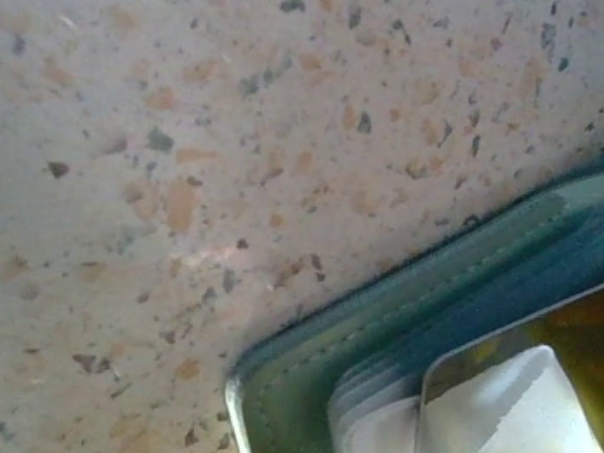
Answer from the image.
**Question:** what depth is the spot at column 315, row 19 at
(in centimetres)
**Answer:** Roughly 7.1 centimetres.

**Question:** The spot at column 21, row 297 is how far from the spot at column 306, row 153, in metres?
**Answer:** Roughly 0.034 metres.

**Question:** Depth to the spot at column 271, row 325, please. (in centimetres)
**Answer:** Roughly 8.2 centimetres.

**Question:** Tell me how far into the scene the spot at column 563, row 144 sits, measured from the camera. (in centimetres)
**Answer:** Roughly 10.5 centimetres.

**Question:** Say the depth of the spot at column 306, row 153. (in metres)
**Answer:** Roughly 0.076 metres.

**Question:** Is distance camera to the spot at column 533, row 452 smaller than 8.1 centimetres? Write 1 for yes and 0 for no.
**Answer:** 0

